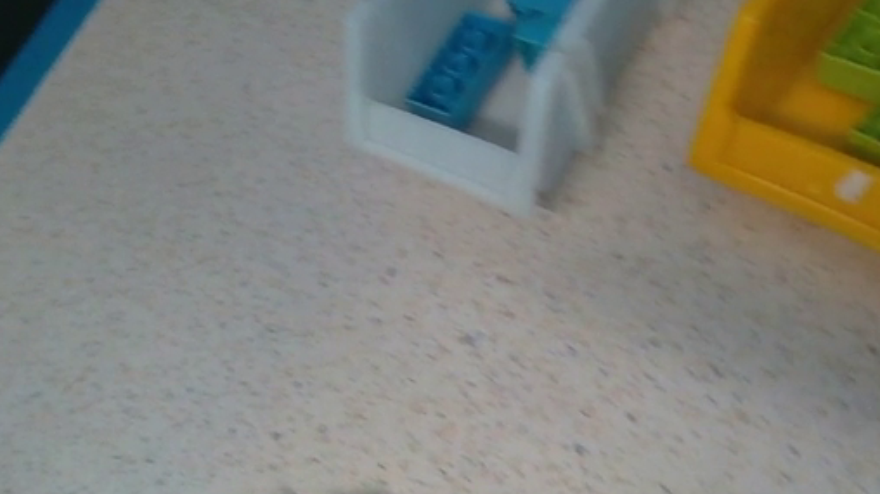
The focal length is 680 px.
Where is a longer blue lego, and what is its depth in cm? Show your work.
Position in the image: (465, 68)
Edges: (436, 52), (491, 86)
Apparent size = √((491 − 436)² + (86 − 52)²) = 65 px
Physical size ≈ 3.7 cm
Depth = focal length × physical size ÷ apparent size = 680 × 3.7 ÷ 65 = 38.7 cm
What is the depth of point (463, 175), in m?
0.328
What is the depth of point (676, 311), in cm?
30.2
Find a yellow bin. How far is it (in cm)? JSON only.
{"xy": [773, 132], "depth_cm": 26.9}
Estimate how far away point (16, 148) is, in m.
0.532
